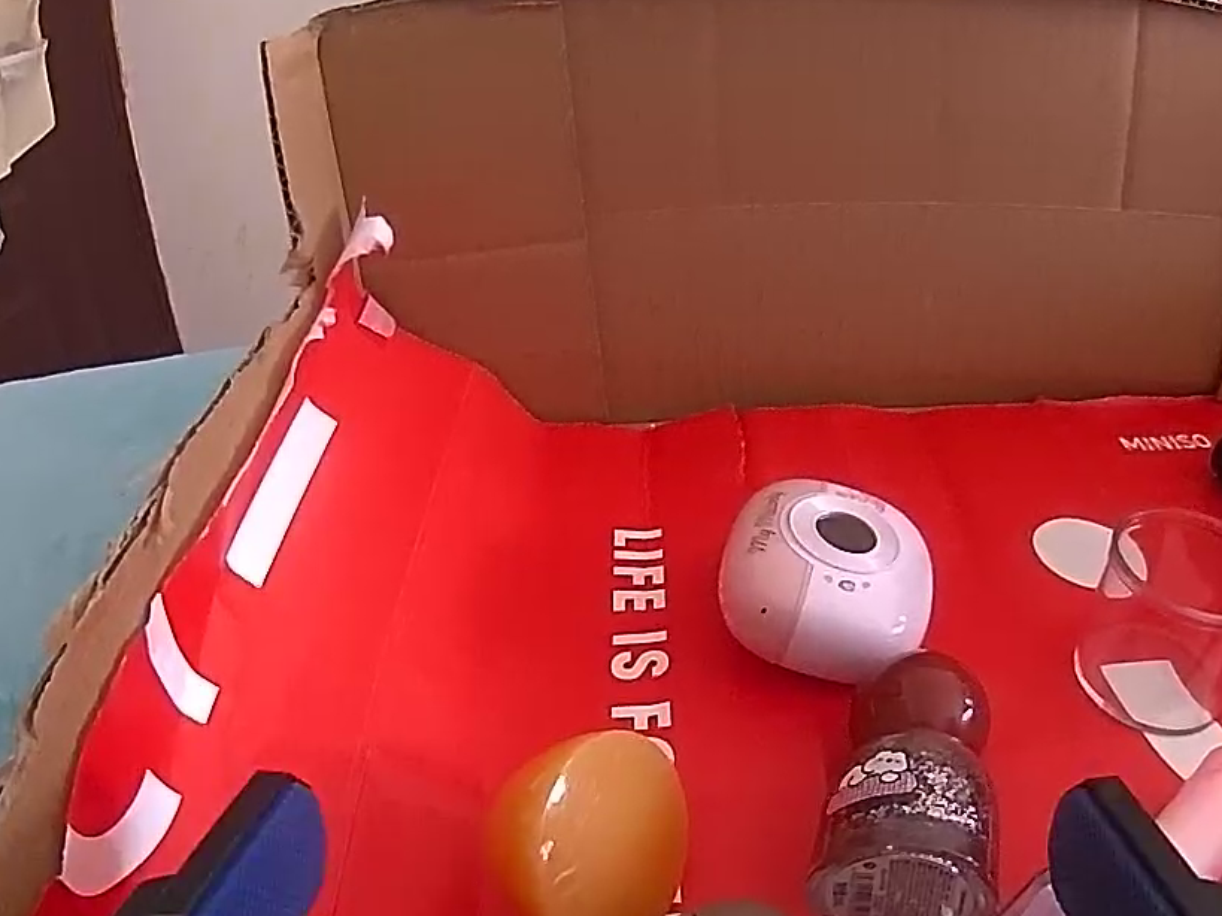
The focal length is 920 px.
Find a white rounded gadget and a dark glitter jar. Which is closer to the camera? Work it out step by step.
White rounded gadget: at (825, 573), depth ≈ 18.3 cm
Dark glitter jar: at (909, 822), depth ≈ 13.3 cm
Compare the depths: 13.3 < 18.3
Closer to the camera: dark glitter jar
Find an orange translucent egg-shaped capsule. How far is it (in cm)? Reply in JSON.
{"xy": [585, 836], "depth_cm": 13.4}
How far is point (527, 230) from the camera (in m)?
0.251
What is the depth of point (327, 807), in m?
0.151
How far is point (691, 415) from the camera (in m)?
0.288
